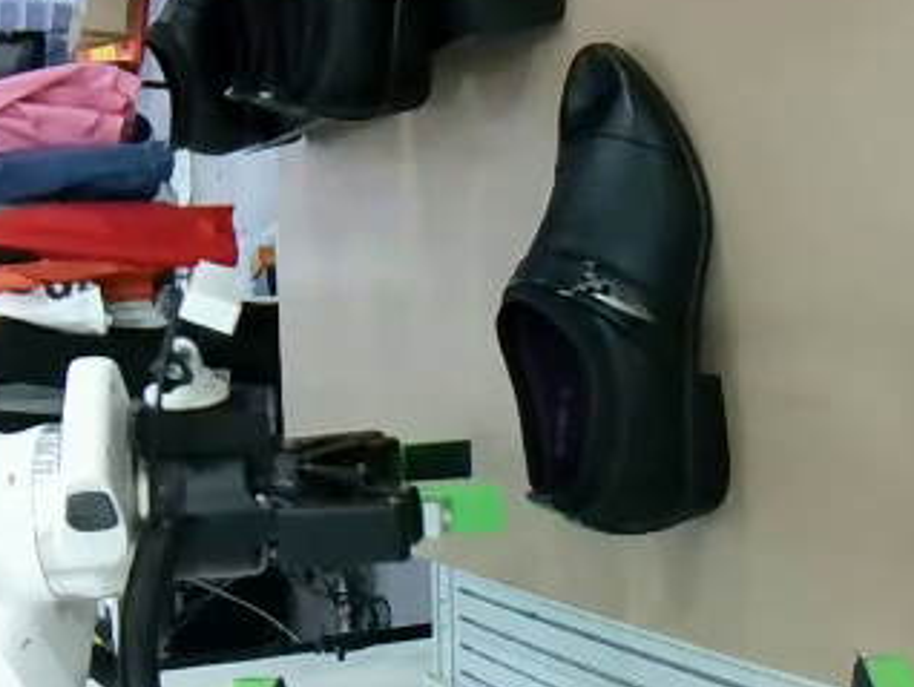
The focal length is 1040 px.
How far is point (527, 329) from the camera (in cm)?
55.2
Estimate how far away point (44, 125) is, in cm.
197.4
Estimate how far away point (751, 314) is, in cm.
52.3
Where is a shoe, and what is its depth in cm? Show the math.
Pixel: (622, 412)
Opposite edges: (588, 47), (623, 532)
Span in pixels = √((623 − 588)² + (532 − 47)²) = 486 px
Real span ≈ 26.4 cm
Distance = focal length × real span / span in pixels = 1040 × 26.4 / 486 = 56.5 cm
